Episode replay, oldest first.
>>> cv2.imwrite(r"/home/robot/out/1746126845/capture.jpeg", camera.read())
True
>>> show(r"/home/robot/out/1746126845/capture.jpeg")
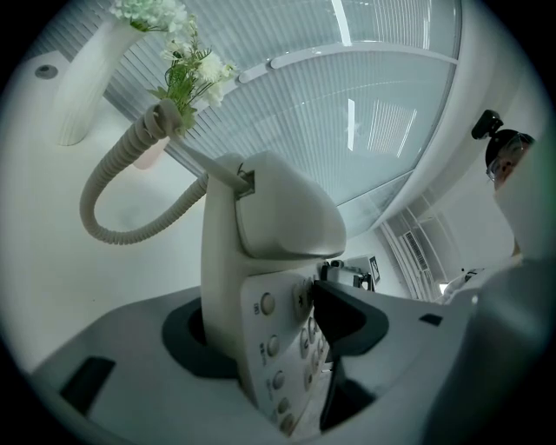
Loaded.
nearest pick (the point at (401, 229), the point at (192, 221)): the point at (192, 221)
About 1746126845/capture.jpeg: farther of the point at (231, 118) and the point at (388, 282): the point at (388, 282)
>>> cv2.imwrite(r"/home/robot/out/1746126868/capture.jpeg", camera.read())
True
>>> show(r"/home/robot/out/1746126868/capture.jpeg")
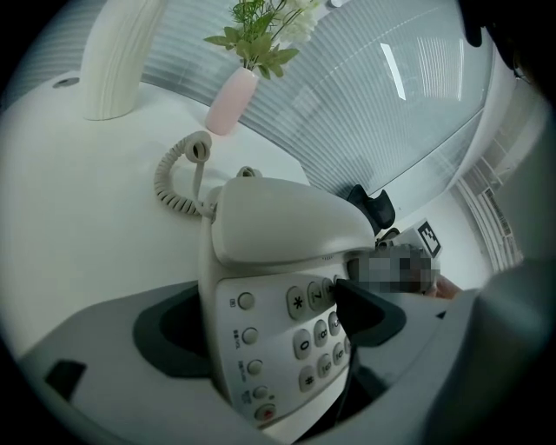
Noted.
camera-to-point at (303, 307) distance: 3.7 inches
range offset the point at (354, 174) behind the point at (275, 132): 11.5 inches
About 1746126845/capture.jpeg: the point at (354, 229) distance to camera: 86.7 inches
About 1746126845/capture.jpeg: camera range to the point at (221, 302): 1.6 inches
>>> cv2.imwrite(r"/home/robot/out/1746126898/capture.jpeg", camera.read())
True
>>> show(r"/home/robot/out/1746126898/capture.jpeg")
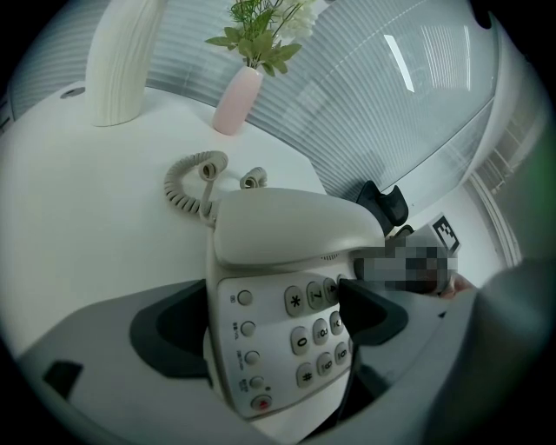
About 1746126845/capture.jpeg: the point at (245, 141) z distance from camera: 16.9 inches
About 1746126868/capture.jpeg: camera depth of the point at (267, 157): 11.6 inches
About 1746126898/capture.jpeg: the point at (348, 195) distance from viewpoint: 32.8 inches
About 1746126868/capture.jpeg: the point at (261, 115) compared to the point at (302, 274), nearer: the point at (302, 274)
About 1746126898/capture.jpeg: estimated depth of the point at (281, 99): 11.5 inches
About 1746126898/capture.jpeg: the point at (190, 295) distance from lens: 2.7 inches
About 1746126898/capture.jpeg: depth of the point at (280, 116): 13.2 inches
